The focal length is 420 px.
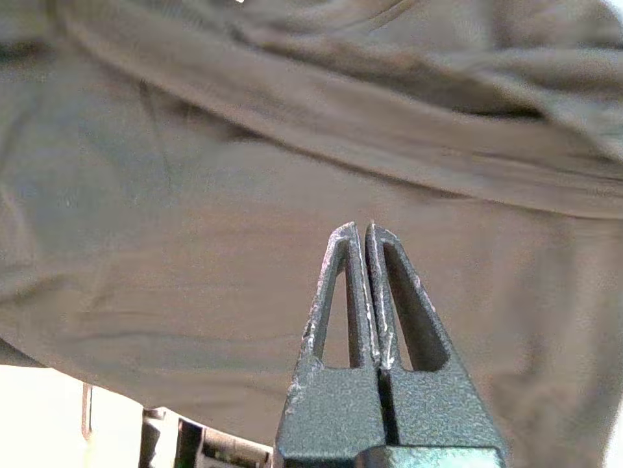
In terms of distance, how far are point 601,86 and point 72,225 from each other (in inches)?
12.23

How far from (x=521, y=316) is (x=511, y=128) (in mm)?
105

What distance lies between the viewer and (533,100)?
0.21 meters

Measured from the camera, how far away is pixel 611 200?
0.687 feet

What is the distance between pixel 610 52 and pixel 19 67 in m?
0.34

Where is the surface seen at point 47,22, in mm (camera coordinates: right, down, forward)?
(-163, -130, 262)

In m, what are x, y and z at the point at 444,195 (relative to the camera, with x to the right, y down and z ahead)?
(0.074, -0.022, 0.229)

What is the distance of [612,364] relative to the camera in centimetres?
22.4

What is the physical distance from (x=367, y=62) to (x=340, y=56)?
0.01 meters

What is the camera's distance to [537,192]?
0.22m

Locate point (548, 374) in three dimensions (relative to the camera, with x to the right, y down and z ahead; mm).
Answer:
(137, 81, 234)

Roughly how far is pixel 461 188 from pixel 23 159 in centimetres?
26.9

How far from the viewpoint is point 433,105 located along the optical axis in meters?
0.22

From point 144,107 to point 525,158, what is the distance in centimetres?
22.0

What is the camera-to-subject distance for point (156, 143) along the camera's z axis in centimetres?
25.4

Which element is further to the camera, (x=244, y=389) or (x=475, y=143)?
(x=244, y=389)

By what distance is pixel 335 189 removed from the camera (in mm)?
238

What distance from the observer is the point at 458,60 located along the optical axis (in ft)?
0.71

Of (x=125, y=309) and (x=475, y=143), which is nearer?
(x=475, y=143)

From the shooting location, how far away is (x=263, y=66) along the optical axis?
0.23m
